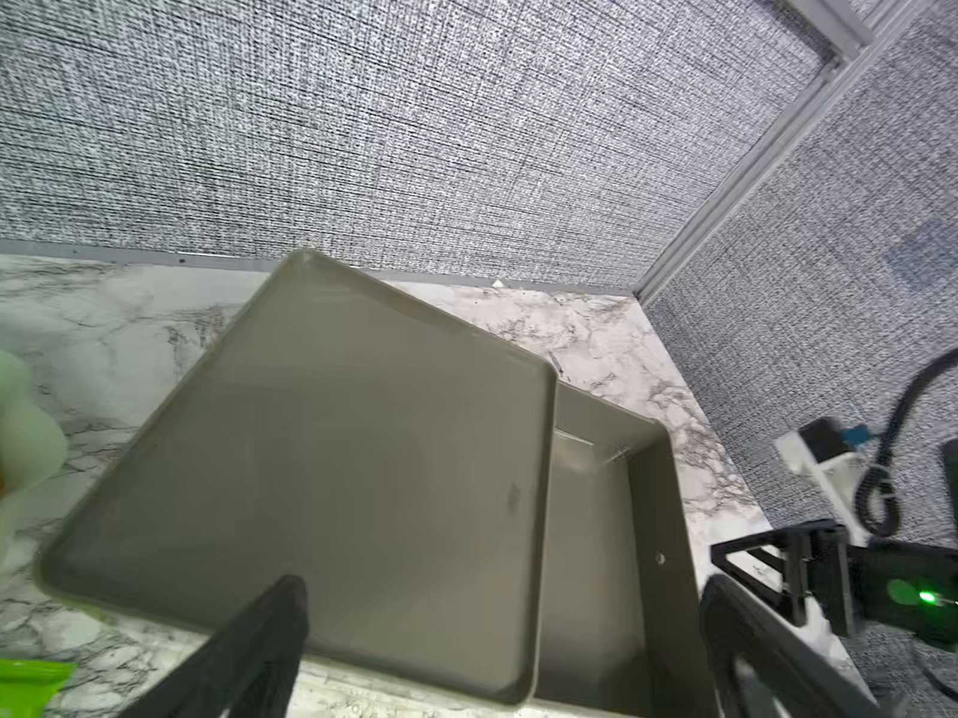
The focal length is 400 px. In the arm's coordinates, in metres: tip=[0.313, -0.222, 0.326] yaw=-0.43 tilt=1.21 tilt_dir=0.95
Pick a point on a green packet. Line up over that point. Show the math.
Green packet: at (26, 684)
Where the gripper would land: (377, 647)
Offset right in the image ≈ -0.169 m
Offset up in the image ≈ -0.005 m
Image right, in the arm's axes = (cos(yaw), sin(yaw)) = (cos(-0.43), sin(-0.43)) = (0.909, -0.417)
Image up, in the arm's axes = (-sin(yaw), cos(yaw)) = (0.417, 0.909)
Move = offset right × image right + offset up × image up = -0.169 × (0.909, -0.417) + (-0.005) × (0.417, 0.909) = (-0.156, 0.066) m
Target = tip + move = (0.313, -0.222) + (-0.156, 0.066) = (0.157, -0.156) m
Length of the move = √((-0.156)² + 0.066²) = 0.169 m
Already lined up (within 0.02 m)? 0.169 ≥ 0.02, so no
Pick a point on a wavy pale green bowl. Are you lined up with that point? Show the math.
Wavy pale green bowl: at (14, 452)
Where the gripper would land: (377, 647)
Offset right in the image ≈ -0.234 m
Offset up in the image ≈ 0.113 m
Image right, in the arm's axes = (cos(yaw), sin(yaw)) = (cos(-0.43), sin(-0.43)) = (0.909, -0.417)
Image up, in the arm's axes = (-sin(yaw), cos(yaw)) = (0.417, 0.909)
Move = offset right × image right + offset up × image up = -0.234 × (0.909, -0.417) + 0.113 × (0.417, 0.909) = (-0.166, 0.200) m
Target = tip + move = (0.313, -0.222) + (-0.166, 0.200) = (0.147, -0.022) m
Length of the move = √((-0.166)² + 0.200²) = 0.260 m
Lined up (within 0.02 m)? 0.260 ≥ 0.02, so no
